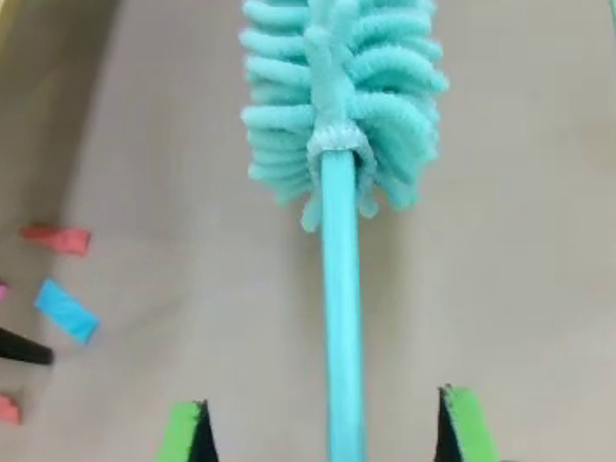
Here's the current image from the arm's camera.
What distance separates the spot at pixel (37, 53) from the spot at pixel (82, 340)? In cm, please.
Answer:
About 25 centimetres apart.
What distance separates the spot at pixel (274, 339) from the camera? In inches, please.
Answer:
The camera is 16 inches from the spot at pixel (274, 339).
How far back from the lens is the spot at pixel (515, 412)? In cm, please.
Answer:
Roughly 38 centimetres.
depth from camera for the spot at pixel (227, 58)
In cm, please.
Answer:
Roughly 47 centimetres.
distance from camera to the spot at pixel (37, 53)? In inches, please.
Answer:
The spot at pixel (37, 53) sits about 19 inches away.
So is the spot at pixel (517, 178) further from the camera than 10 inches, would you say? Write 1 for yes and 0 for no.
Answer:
1
